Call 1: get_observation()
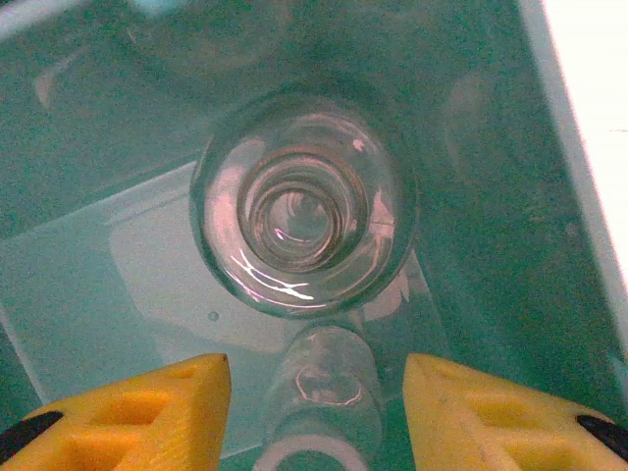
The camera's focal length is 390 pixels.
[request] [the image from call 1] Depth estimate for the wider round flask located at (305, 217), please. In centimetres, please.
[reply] Roughly 11.7 cm.
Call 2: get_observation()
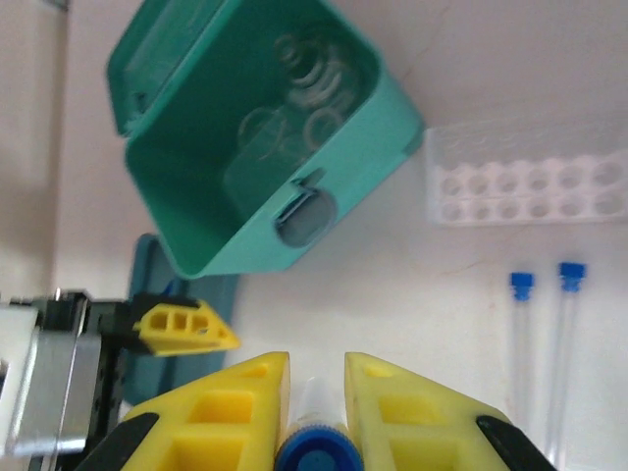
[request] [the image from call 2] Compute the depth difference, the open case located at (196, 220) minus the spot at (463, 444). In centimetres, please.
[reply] Roughly 30.8 cm.
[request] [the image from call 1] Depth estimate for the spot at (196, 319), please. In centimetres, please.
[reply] Roughly 18.6 cm.
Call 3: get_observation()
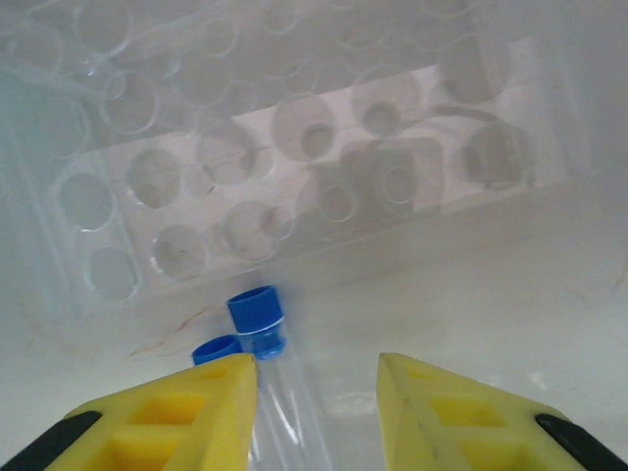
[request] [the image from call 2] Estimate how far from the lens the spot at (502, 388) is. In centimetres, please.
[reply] Roughly 29.3 cm.
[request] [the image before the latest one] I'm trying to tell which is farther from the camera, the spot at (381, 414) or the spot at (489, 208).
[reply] The spot at (489, 208).
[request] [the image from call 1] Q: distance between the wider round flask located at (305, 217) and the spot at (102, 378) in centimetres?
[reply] Roughly 14.9 cm.
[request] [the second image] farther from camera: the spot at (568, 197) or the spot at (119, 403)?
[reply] The spot at (568, 197).
